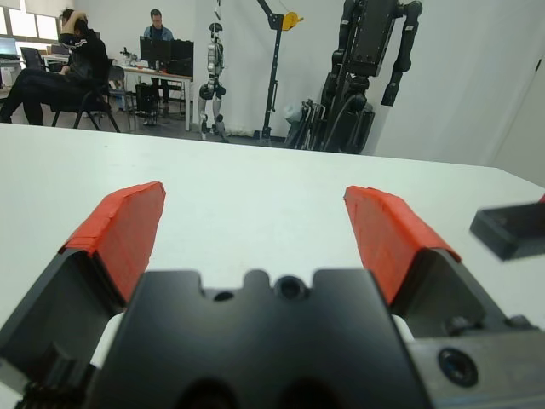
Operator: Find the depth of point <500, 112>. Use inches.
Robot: 115.3 in
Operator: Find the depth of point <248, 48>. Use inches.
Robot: 135.6 in
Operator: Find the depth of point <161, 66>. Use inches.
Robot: 143.3 in
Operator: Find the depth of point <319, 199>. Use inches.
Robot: 16.1 in
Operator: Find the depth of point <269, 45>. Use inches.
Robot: 135.5 in
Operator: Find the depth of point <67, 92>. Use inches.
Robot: 92.8 in
